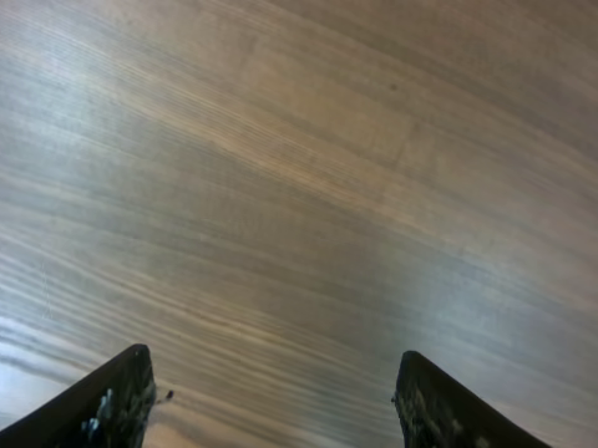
How far into the scene is the spot at pixel 430,191, counting from the camera?
(A) 27 cm
(B) 40 cm

(B)

How far does the camera sit from the spot at pixel 380,52?
(A) 37 cm
(B) 21 cm

(A)

Identify whichever of the spot at pixel 185,123 and the spot at pixel 446,51 lies farther from the camera.
(A) the spot at pixel 446,51
(B) the spot at pixel 185,123

(A)

Work out how far the spot at pixel 363,30 is from the camera's viewpoint.
(A) 10 cm
(B) 36 cm
(C) 71 cm
(D) 19 cm

(B)

